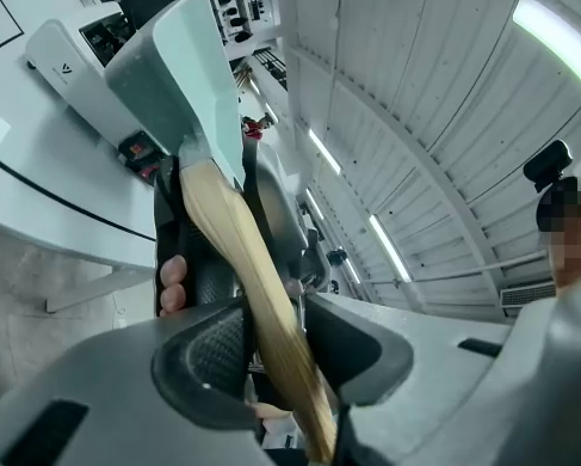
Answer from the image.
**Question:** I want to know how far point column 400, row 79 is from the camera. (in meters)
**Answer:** 1.434

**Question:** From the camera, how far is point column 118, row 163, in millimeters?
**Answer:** 210

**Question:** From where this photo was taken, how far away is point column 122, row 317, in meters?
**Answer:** 0.744

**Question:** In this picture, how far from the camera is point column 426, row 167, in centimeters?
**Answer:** 167.9

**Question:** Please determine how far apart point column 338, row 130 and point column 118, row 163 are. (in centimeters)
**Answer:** 379.2

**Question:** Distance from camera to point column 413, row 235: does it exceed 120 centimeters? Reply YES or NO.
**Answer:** YES.

